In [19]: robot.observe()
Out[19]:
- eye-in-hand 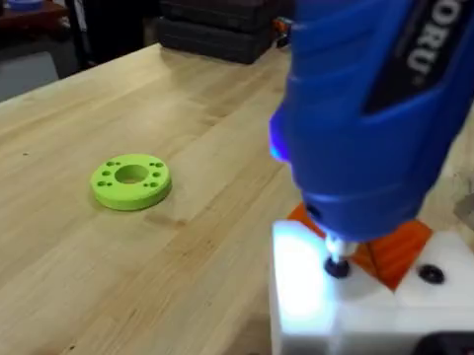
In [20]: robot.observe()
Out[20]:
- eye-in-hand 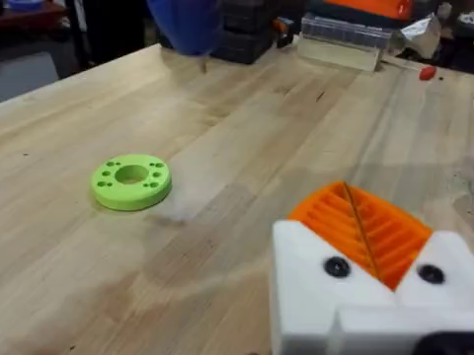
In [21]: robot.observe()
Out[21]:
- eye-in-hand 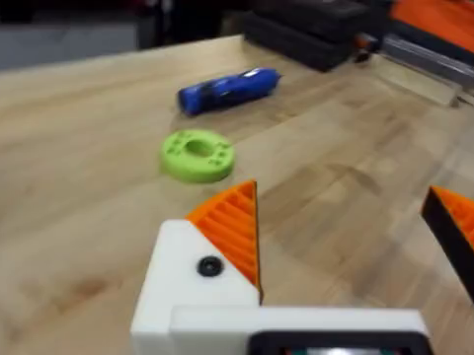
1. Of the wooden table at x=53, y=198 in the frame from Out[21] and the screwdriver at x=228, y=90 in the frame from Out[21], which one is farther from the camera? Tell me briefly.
The screwdriver.
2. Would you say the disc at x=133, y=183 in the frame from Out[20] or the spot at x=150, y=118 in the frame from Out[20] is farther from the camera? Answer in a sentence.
The spot at x=150, y=118 in the frame from Out[20] is farther.
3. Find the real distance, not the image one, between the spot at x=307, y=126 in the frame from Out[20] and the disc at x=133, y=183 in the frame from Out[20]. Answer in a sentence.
My estimate is 0.292 m.
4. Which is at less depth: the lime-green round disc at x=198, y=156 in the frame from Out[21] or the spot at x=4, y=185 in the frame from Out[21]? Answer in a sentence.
The spot at x=4, y=185 in the frame from Out[21] is nearer.
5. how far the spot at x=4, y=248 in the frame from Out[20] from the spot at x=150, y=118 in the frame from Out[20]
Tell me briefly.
0.288 m or so.
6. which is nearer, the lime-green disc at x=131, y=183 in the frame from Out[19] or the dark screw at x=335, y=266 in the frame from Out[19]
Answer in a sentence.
It's the dark screw.
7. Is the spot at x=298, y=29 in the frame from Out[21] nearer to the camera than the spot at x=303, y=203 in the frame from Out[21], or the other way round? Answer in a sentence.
The spot at x=303, y=203 in the frame from Out[21] sits closer.
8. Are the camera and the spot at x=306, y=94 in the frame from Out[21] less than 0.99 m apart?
Yes
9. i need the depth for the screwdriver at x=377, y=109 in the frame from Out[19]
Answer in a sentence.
Its depth is about 0.100 m.
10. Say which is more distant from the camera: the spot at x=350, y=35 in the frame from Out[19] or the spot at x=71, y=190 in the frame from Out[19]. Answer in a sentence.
It would be the spot at x=71, y=190 in the frame from Out[19].
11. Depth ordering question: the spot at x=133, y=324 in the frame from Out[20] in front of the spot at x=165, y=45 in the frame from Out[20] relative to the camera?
Yes
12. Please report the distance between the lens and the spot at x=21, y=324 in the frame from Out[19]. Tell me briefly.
Close to 0.302 m.
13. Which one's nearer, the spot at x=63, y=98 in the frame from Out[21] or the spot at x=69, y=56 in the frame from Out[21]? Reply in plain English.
The spot at x=63, y=98 in the frame from Out[21], I think.
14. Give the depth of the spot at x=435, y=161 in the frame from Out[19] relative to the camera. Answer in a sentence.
I'd estimate 0.116 m.
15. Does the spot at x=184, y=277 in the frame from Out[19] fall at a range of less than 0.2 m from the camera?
No
